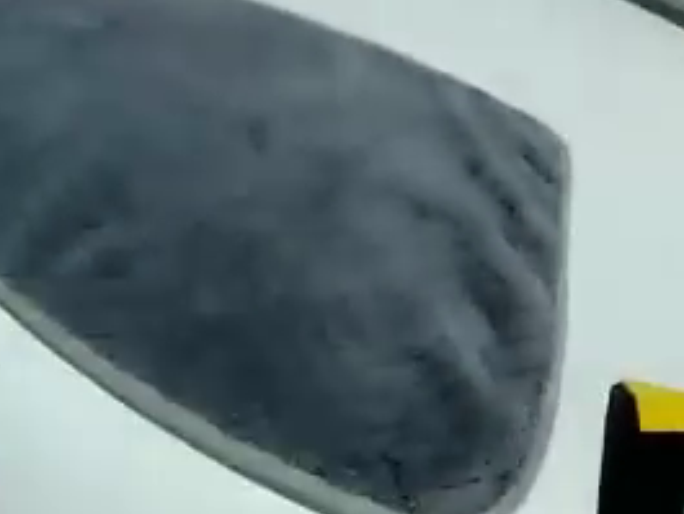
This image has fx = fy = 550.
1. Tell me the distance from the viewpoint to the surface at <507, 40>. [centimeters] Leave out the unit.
52.3
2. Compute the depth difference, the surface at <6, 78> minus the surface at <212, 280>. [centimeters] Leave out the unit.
5.8
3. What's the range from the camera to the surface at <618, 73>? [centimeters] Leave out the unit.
54.7
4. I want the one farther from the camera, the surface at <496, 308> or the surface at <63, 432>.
surface at <496, 308>
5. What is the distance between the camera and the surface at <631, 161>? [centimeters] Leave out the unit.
39.0
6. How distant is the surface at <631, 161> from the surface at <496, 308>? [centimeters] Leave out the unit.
24.3
